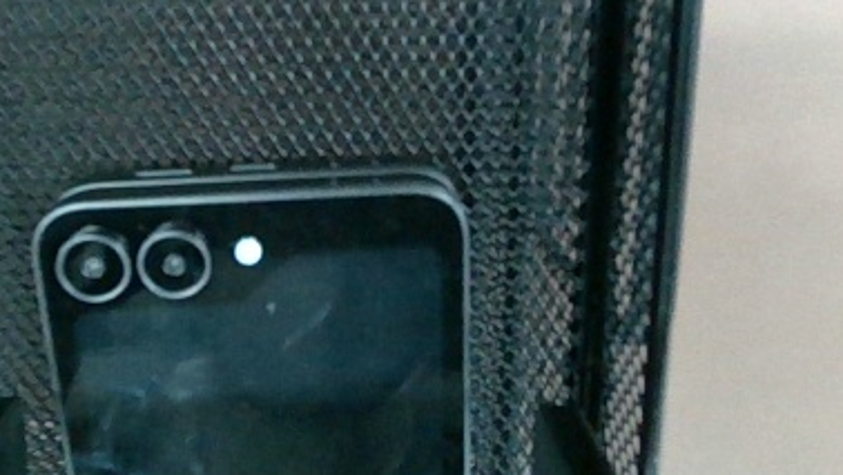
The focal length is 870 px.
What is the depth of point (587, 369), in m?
0.169
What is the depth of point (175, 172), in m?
0.152
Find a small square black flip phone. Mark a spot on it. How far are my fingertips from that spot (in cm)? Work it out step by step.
Where the fingertips would meet: at (287, 424), depth ~ 16.4 cm
Small square black flip phone: at (253, 389), depth ~ 14.9 cm
Forward = object depth - fingertip depth = 14.9 - 16.4 = -1.5 cm
Right of the fingertips ~ -0.5 cm
Down from the fingertips ~ -1.2 cm
Distance = sqrt(forward**2 + right**2 + down**2) = sqrt((-1.5)**2 + (-0.5)**2 + (-1.2)**2) = 2.0 cm
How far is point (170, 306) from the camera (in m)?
0.145
